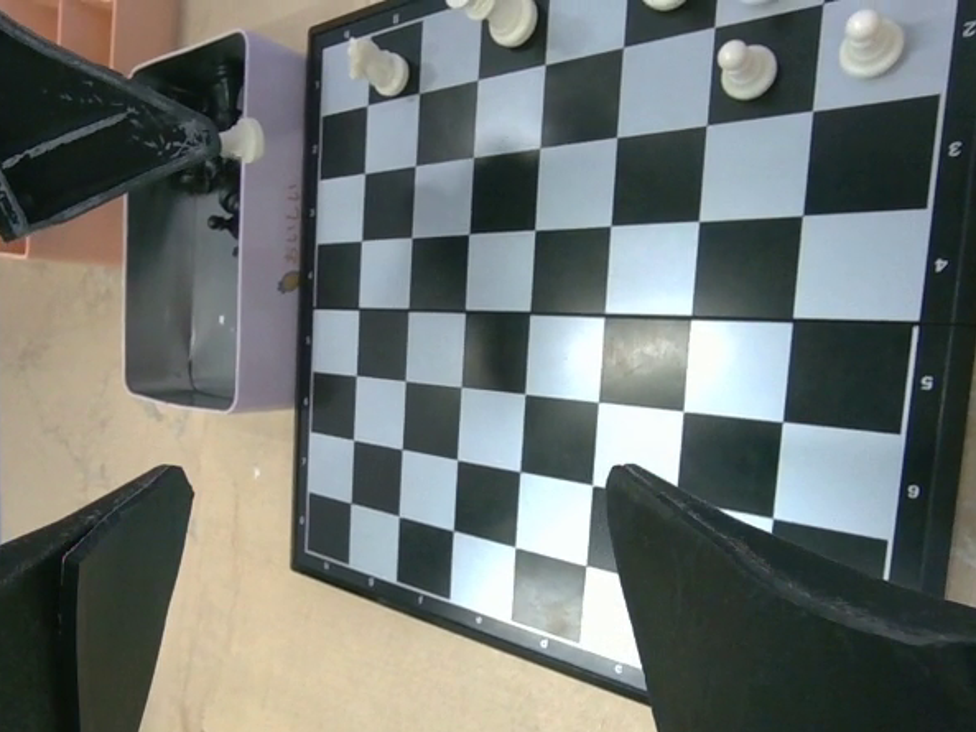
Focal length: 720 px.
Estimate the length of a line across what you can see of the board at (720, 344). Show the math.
True size: about 27.2 cm
Edge pixels: (302, 331), (972, 353)
Apparent size = sqrt((972 - 302)^2 + (353 - 331)^2) = 670 px
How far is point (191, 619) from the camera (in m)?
0.484
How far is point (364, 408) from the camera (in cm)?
34.6
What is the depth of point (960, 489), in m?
0.209
